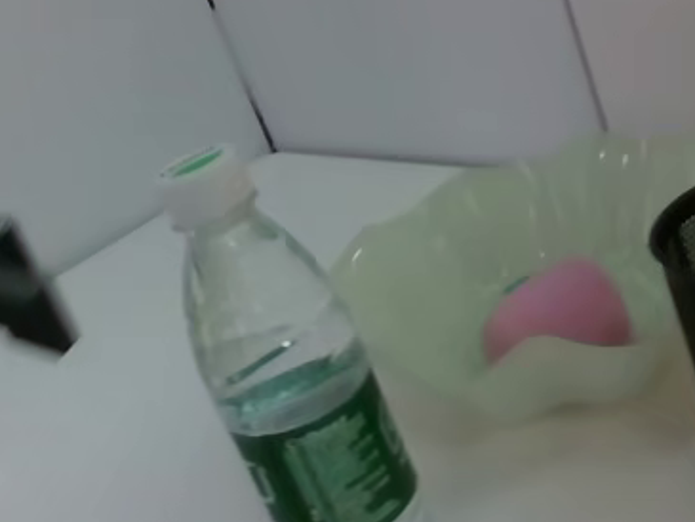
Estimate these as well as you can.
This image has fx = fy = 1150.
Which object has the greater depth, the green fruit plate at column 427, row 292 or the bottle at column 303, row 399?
The green fruit plate is more distant.

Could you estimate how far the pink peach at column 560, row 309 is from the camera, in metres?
Maybe 0.494 m.

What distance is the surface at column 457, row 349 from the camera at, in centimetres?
About 56.9 cm from the camera.

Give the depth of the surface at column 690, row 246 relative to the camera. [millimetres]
Depth: 406 mm.

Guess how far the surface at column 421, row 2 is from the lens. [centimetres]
Its depth is about 76.0 cm.

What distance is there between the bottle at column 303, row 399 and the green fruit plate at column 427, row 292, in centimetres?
Approximately 20.2 cm.

